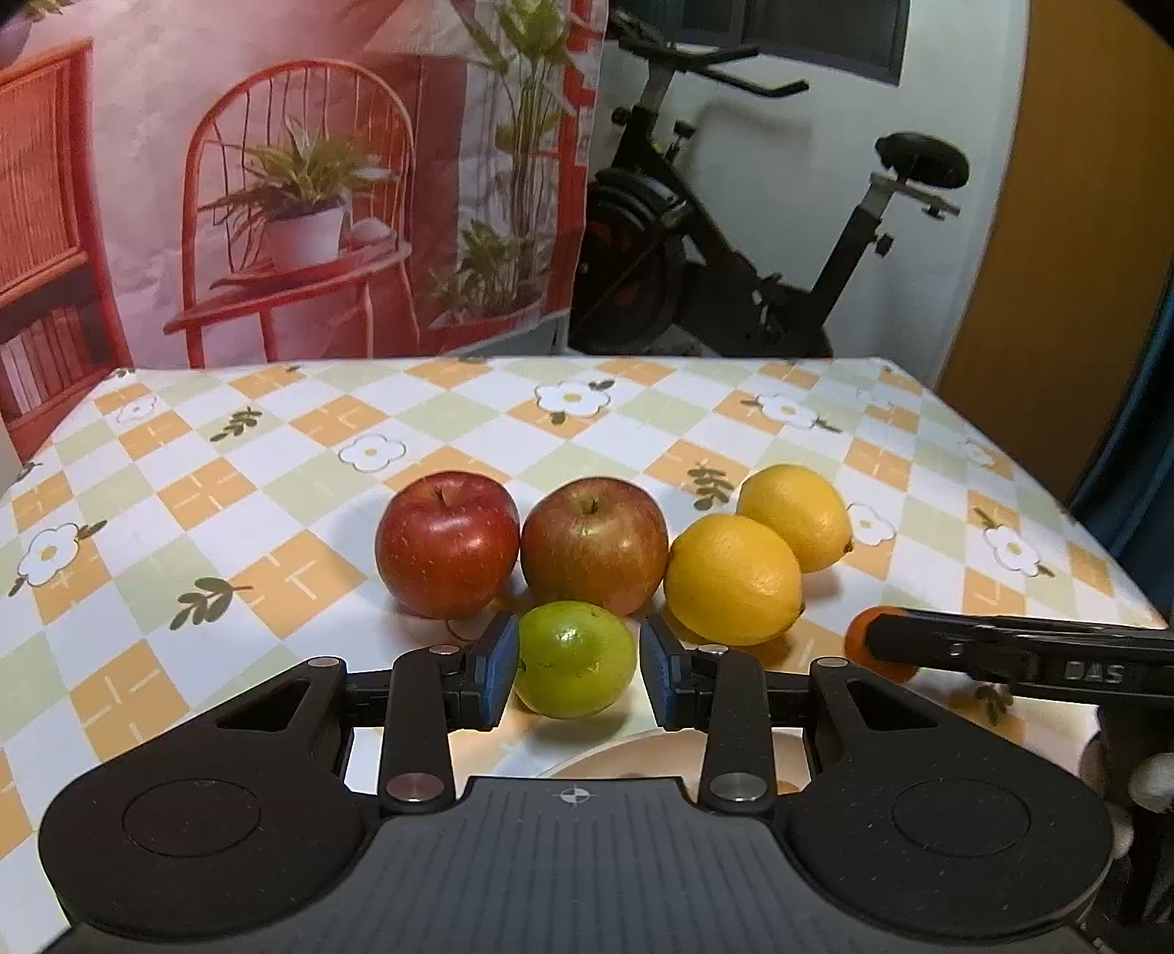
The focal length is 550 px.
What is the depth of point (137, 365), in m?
0.56
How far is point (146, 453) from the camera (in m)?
0.31
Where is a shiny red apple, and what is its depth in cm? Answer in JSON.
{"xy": [446, 538], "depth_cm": 21.0}
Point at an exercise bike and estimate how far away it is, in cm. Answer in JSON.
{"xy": [633, 286], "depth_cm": 132.1}
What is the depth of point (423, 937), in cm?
3.7
